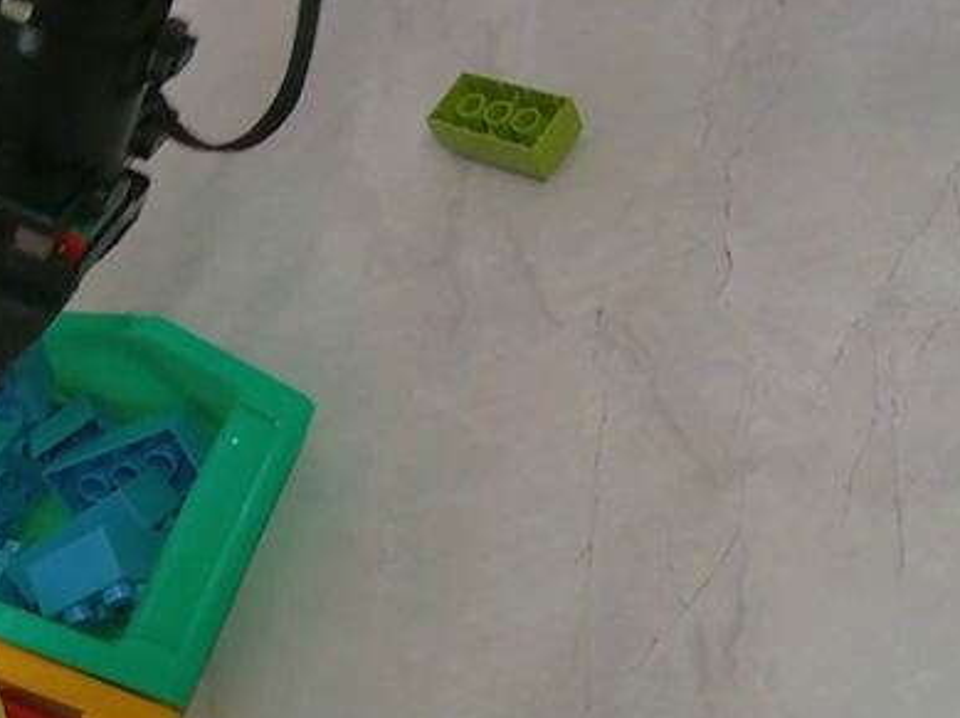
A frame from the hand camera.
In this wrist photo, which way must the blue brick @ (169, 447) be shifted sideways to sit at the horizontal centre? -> Right.
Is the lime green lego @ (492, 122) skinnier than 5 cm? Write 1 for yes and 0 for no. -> 1
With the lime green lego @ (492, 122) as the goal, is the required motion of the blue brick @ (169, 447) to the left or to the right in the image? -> Right.
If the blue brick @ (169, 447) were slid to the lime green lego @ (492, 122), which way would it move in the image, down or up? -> Up.
